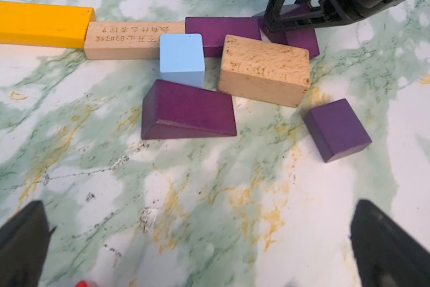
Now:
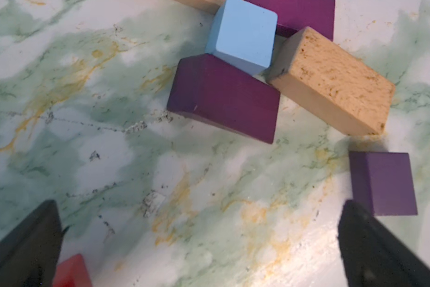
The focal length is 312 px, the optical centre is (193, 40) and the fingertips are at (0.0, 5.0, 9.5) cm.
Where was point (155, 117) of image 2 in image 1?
[133, 148]
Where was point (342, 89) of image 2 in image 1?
[267, 66]
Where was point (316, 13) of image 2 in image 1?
[241, 30]
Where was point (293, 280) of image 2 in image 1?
[292, 241]
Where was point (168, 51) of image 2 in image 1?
[133, 96]
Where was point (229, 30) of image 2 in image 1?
[166, 56]
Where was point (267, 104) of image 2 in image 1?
[221, 106]
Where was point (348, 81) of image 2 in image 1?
[270, 59]
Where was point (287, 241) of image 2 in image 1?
[276, 209]
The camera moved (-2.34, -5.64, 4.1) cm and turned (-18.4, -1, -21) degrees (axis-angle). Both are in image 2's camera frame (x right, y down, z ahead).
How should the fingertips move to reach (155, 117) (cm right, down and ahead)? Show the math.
Same point in image 1: (133, 148)
Lens distortion: small
With the camera's turn undone = (133, 148) rotated by (18.4, 1, 21) degrees = (126, 20)
Shift in y = 20 - 117 = -97 px
Pixels from centre = 20 - 40 = -20 px
Depth = (focal length · move down - pixels from centre · move ahead) / shift = (312 · (-5.64) - (-20) · 4.1) / (-97) = (-1759.68 - (-82)) / (-97) = -1677.68 / (-97) = 17.3 cm
Right of the camera ≈ -2.1 cm
Down from the camera ≈ 4.0 cm
From the fingertips = (right, down, depth) - fingertips = (-2.1, 4.0, 17.3) - (0.0, 5.0, 9.5) = (-2.1, -1.0, 7.8) cm
Is that point where the fingertips would close? no
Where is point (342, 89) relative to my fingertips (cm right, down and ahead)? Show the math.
Same point in image 1: (267, 66)
Lens distortion: small
With the camera's turn undone = (267, 66) rotated by (18.4, 1, 21) degrees = (278, -7)
Shift in y = -7 - 89 = -96 px
Pixels from centre = -7 - 40 = -47 px
Depth = (focal length · move down - pixels from centre · move ahead) / shift = (312 · (-5.64) - (-47) · 4.1) / (-96) = (-1759.68 - (-192.7)) / (-96) = -1566.98 / (-96) = 16.3 cm
Right of the camera ≈ 7.8 cm
Down from the camera ≈ 2.4 cm
From the fingertips = (right, down, depth) - fingertips = (7.8, 2.4, 16.3) - (0.0, 5.0, 9.5) = (7.8, -2.6, 6.8) cm
Is that point where the fingertips would close? no
